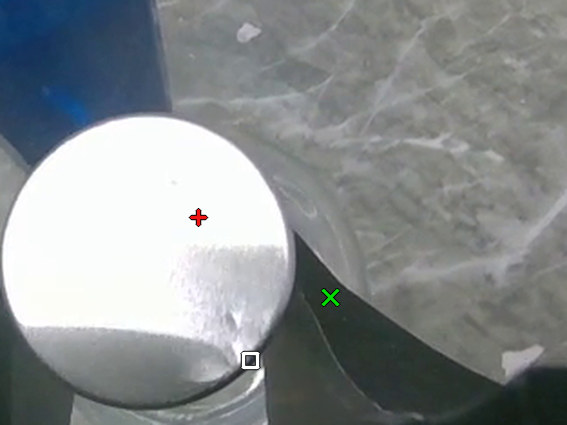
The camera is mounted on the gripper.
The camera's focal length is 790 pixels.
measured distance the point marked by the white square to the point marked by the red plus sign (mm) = 17
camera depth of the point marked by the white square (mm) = 90
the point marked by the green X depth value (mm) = 105
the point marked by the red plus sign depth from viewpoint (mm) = 91
